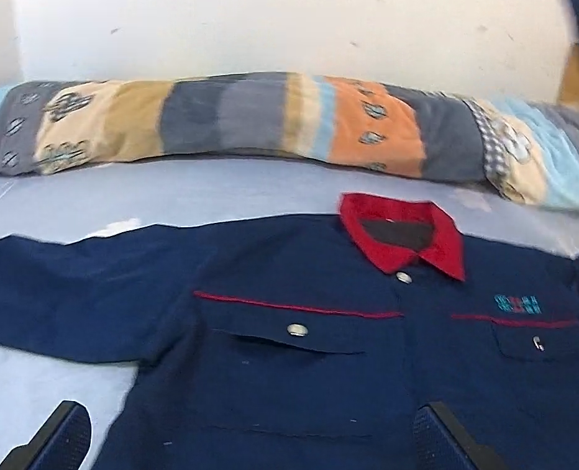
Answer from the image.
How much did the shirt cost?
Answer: Can't tell from the photo.
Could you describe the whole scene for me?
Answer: A dark blue shirt with a red collar and red piping is spread out on a pale, bed-like surface. Behind it lies a long bundle of patterned fabric with patches of orange, cream, grey and light blue, in front of a plain light wall. Two dark gripper tips poke in at the bottom corners of the view.
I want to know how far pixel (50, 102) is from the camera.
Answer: 657 mm
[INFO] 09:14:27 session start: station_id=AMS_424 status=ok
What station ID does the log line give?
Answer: AMS_424
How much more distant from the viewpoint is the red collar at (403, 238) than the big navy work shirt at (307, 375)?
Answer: 186 mm
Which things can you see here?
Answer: A shirt laid out on a pale surface, a colourful patterned roll of fabric behind it, a light wall, and two dark gripper tips at the bottom edge.
